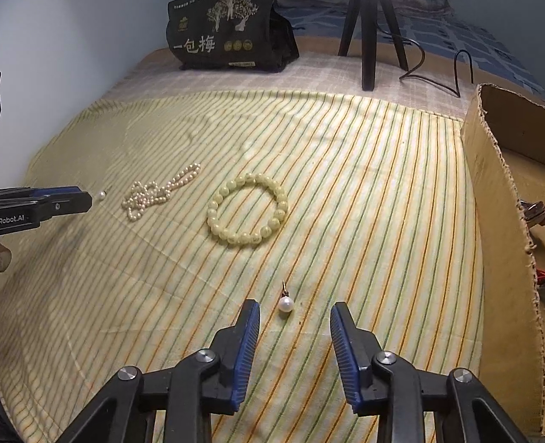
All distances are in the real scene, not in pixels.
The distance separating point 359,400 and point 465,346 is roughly 4 inches.
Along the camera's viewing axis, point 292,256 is 6 inches out.
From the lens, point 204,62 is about 15 inches away.
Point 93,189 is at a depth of 10 inches.
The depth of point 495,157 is 4 inches.
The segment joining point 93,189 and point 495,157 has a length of 14 inches.
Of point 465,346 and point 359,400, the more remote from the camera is point 465,346.
